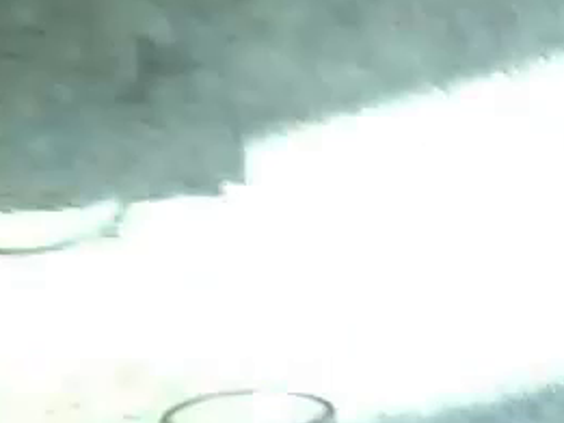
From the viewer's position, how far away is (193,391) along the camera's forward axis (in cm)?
26.0

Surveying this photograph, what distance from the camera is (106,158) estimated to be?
0.282 m

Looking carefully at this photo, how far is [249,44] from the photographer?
0.292 metres

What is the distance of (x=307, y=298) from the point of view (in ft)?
0.876

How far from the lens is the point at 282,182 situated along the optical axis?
27.8cm

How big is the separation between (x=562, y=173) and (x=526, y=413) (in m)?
0.069

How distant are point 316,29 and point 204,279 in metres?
0.082

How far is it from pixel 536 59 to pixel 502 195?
0.141ft

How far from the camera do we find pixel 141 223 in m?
0.276

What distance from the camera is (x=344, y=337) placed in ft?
0.864

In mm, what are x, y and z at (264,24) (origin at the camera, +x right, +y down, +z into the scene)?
(-5, -54, 293)

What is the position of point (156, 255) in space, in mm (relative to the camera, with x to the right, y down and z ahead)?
(-35, 12, 273)

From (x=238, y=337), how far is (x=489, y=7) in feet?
0.400

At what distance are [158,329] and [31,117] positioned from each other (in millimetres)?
73

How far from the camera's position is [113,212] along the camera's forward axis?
0.277m

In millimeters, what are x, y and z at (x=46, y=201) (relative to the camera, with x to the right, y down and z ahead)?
(-66, -2, 278)

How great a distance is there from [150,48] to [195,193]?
0.152 feet

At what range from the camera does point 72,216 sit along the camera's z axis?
0.277 meters
